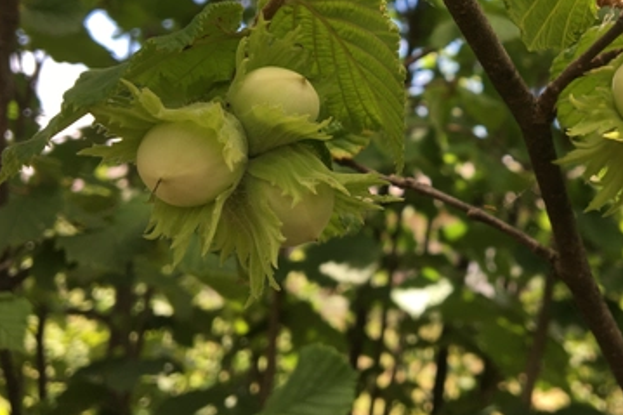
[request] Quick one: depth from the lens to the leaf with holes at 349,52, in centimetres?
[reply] 22.0
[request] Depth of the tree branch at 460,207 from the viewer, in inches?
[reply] 9.6
